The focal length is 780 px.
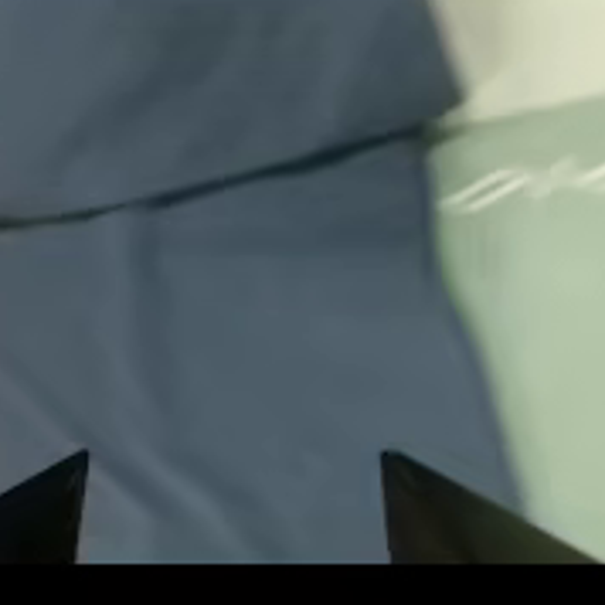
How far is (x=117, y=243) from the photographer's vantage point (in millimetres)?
294

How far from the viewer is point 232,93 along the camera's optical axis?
252 mm

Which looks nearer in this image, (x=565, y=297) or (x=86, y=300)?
(x=565, y=297)

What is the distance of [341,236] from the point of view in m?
0.25

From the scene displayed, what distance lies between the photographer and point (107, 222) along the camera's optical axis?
29.4 cm

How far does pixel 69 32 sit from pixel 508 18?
0.14 meters

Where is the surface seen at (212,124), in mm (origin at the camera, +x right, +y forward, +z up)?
(-30, 259, 59)

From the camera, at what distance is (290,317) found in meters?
0.27

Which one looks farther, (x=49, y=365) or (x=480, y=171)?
(x=49, y=365)

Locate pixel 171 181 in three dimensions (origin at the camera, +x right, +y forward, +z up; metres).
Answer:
(-0.046, 0.275, 0.043)

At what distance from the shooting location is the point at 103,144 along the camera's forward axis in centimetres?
28.0

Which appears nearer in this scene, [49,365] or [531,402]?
[531,402]

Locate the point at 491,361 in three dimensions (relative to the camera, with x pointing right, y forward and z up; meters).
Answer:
(0.056, 0.241, -0.018)

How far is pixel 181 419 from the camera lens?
305mm

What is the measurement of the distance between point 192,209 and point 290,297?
49mm

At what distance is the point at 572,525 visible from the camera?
0.789 feet

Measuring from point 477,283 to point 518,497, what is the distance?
0.07 metres

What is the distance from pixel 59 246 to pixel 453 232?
16.1 centimetres

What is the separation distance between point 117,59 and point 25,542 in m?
0.17

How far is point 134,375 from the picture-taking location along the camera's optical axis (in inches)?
12.17

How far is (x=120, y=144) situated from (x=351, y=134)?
3.48 inches
